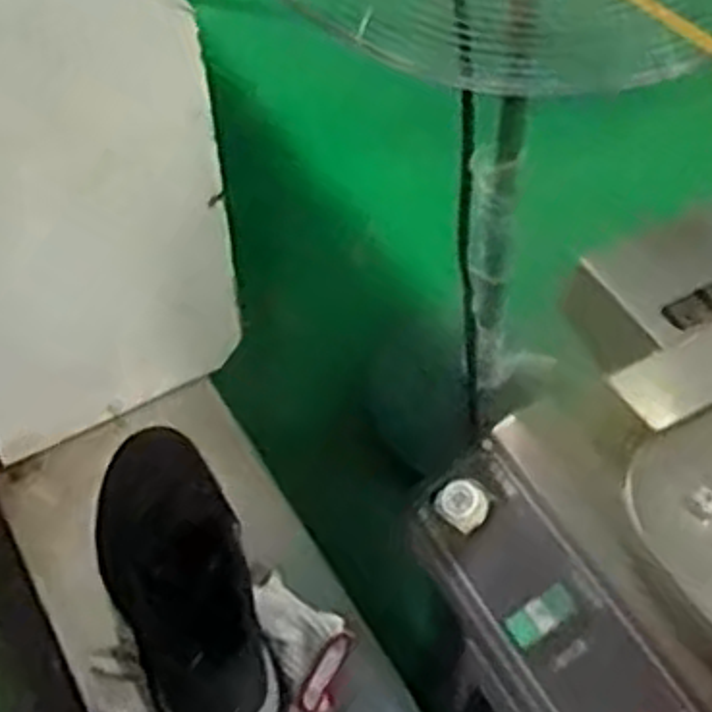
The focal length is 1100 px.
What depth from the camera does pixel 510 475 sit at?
0.881m

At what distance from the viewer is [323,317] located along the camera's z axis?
1.787m

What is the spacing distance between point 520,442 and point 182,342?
13.87 inches

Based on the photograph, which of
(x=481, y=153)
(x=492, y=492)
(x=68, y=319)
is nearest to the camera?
(x=492, y=492)

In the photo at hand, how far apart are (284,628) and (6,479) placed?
0.305 meters

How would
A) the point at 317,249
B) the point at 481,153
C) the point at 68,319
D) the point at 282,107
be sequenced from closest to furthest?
the point at 68,319 → the point at 481,153 → the point at 317,249 → the point at 282,107

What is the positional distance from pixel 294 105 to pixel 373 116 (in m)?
0.180

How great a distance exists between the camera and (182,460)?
2.965ft

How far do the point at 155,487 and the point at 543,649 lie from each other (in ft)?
1.074

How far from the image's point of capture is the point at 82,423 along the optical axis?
3.461 feet

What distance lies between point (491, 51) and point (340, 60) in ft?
3.173

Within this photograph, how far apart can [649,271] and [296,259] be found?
92.4 centimetres

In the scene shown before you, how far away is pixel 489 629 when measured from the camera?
0.840 metres

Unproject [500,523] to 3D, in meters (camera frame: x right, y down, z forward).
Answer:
(0.113, 0.130, 0.872)

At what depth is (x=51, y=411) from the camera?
1.027 meters

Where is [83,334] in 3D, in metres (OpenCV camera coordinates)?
(-0.245, -0.019, 0.992)

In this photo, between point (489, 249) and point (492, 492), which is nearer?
point (492, 492)

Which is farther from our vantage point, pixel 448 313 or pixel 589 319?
pixel 448 313

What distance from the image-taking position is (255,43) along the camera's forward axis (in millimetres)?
2328

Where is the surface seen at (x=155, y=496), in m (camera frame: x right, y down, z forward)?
(-0.161, 0.113, 0.897)

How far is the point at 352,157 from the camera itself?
2.424 m

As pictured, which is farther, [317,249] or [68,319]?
[317,249]

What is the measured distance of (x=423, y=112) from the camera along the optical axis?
2.346 meters
